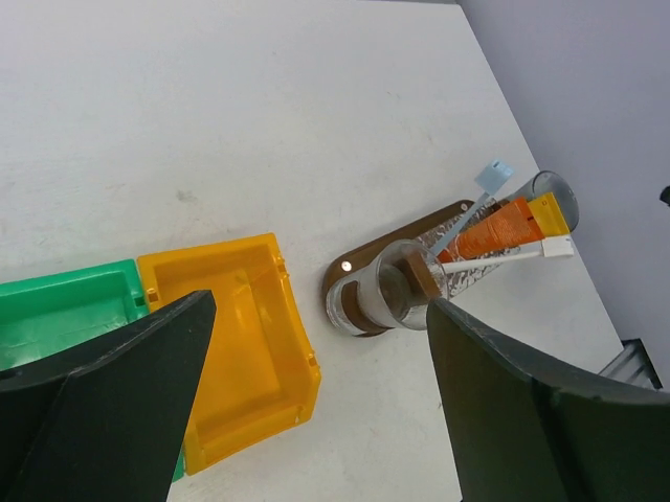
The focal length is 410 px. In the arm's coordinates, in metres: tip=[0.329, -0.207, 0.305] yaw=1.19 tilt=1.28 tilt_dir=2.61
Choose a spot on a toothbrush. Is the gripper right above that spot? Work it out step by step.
Toothbrush: pixel (496, 173)
Spot straight below the gripper: (189, 366)
Gap right in the picture ≈ 0.197 m
Gap up in the picture ≈ 0.153 m
Picture right, in the arm's axes = (cos(yaw), sin(yaw)) = (cos(1.19), sin(1.19)) = (0.372, 0.928)
Picture up, in the arm's axes = (-sin(yaw), cos(yaw)) = (-0.928, 0.372)
Move = gap right * picture right + gap up * picture up = 0.197 * (0.372, 0.928) + 0.153 * (-0.928, 0.372) = (-0.069, 0.240) m
Target = tip + move = (0.329, -0.207) + (-0.069, 0.240) = (0.260, 0.033) m
Distance to move = sqrt((-0.069)^2 + 0.240^2) = 0.250 m
Lined up (within 0.02 m)? 0.250 >= 0.02, so no
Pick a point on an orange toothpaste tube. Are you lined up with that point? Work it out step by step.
Orange toothpaste tube: pixel (513, 227)
Spot straight below the gripper: (189, 366)
Gap right in the picture ≈ 0.261 m
Gap up in the picture ≈ 0.134 m
Picture right, in the arm's axes = (cos(yaw), sin(yaw)) = (cos(1.19), sin(1.19)) = (0.372, 0.928)
Picture up, in the arm's axes = (-sin(yaw), cos(yaw)) = (-0.928, 0.372)
Move = gap right * picture right + gap up * picture up = 0.261 * (0.372, 0.928) + 0.134 * (-0.928, 0.372) = (-0.027, 0.292) m
Target = tip + move = (0.329, -0.207) + (-0.027, 0.292) = (0.302, 0.085) m
Distance to move = sqrt((-0.027)^2 + 0.292^2) = 0.293 m
Lined up (within 0.02 m)? 0.293 >= 0.02, so no
